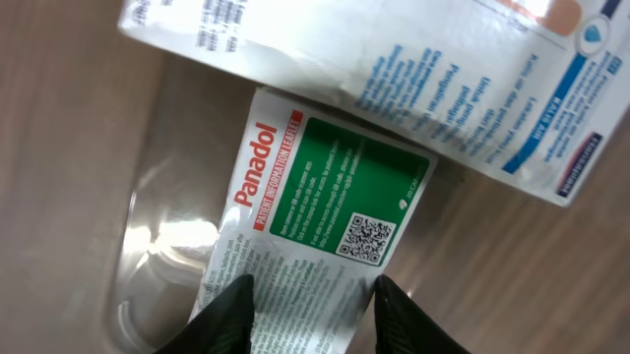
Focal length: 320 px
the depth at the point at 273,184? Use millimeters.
86 millimeters
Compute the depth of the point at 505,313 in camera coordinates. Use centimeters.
13.9 centimeters
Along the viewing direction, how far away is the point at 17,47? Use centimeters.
9.3 centimeters
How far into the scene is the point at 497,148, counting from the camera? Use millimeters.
87 millimeters
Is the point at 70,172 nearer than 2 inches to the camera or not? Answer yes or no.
no
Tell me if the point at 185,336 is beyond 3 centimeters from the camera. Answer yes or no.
yes
